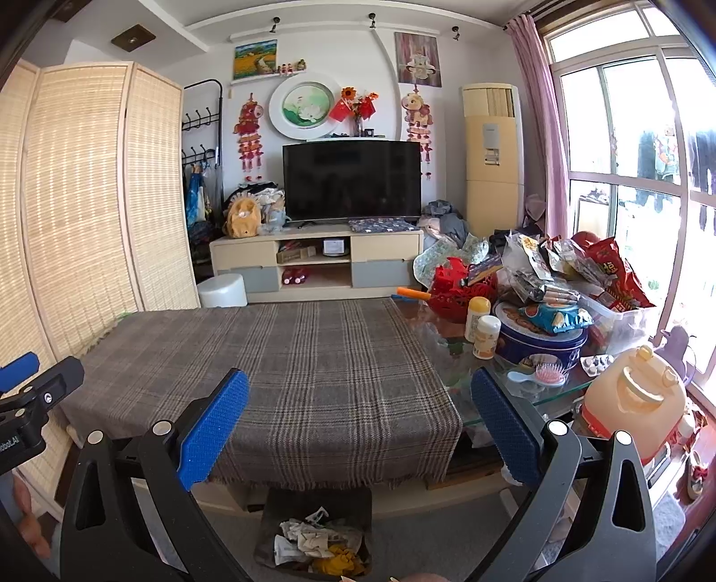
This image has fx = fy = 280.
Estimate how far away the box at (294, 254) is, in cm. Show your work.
True size ≈ 28.8 cm
Opposite edges: (276, 258), (316, 251)
Size in pixels = sqrt((316 - 276)^2 + (258 - 251)^2) = 41 px
Distance from the camera = focal length * true size / size in pixels = 280 * 28.8 / 41 = 196.7 cm
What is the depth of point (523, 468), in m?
0.062
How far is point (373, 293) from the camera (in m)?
1.899
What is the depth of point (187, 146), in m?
1.833
